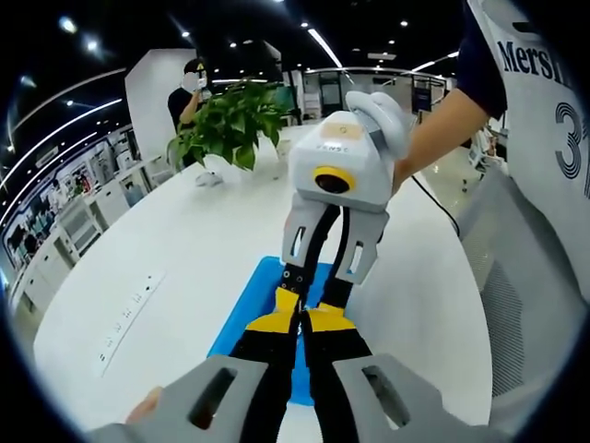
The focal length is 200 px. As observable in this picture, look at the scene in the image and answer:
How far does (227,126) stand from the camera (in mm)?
453

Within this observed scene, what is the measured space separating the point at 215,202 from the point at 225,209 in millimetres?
77

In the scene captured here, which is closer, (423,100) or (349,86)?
(423,100)

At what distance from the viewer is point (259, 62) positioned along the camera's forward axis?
4.356 feet

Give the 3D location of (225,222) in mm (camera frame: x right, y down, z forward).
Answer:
(-178, 2, 454)

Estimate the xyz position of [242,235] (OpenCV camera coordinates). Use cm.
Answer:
(-11.7, 2.9, 40.3)

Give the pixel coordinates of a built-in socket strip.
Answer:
(124, 318)

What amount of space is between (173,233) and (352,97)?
0.510 m

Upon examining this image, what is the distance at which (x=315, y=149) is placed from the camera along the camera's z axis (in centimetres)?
11.0

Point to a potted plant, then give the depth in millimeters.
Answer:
(226,129), 462 millimeters

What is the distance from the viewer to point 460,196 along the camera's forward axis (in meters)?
1.806

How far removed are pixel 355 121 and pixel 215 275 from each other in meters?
0.319

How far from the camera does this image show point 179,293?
0.937ft

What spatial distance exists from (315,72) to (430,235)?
690.0 centimetres

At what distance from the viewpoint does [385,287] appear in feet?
0.837

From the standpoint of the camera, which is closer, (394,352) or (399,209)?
(394,352)

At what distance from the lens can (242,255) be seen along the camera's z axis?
353mm

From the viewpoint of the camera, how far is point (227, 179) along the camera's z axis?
0.680m

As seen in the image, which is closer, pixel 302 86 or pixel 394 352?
pixel 394 352
